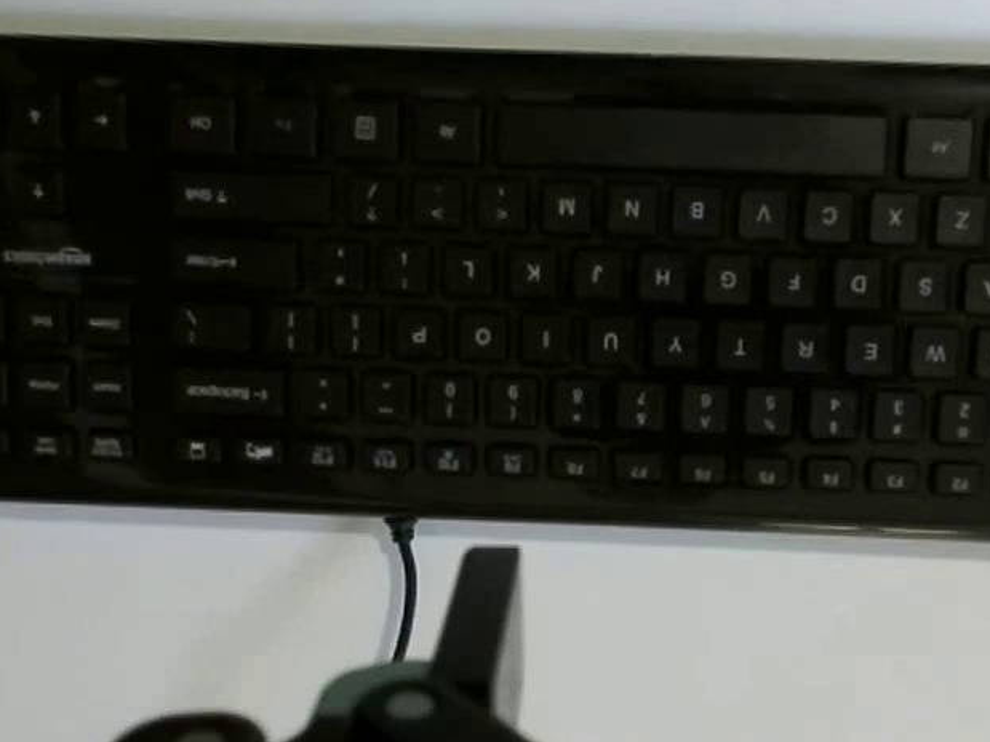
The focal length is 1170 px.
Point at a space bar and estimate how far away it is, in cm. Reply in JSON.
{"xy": [554, 138], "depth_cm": 33.8}
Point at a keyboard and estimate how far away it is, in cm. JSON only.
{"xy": [510, 285], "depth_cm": 34.4}
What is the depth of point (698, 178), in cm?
34.0
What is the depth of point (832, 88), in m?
0.335
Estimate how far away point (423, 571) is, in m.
0.381
